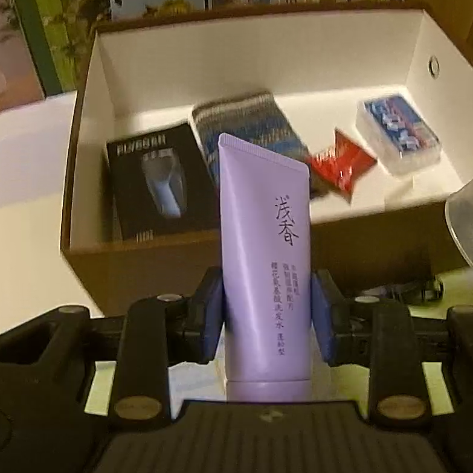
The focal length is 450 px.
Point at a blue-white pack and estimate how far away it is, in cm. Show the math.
Location: (400, 133)
Opposite edges: (368, 98), (424, 168)
Apparent size = √((424 − 368)² + (168 − 98)²) = 90 px
Actual size ≈ 9.2 cm
Depth = focal length × actual size ÷ apparent size = 450 × 9.2 ÷ 90 = 46.0 cm
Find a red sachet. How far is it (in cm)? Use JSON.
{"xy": [341, 162], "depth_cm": 40.6}
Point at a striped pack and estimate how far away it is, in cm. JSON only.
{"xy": [248, 124], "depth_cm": 43.7}
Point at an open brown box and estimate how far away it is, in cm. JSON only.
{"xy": [167, 275], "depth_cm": 26.1}
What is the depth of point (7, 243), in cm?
35.7
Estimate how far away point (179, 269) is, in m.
0.257
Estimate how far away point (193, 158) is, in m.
0.375
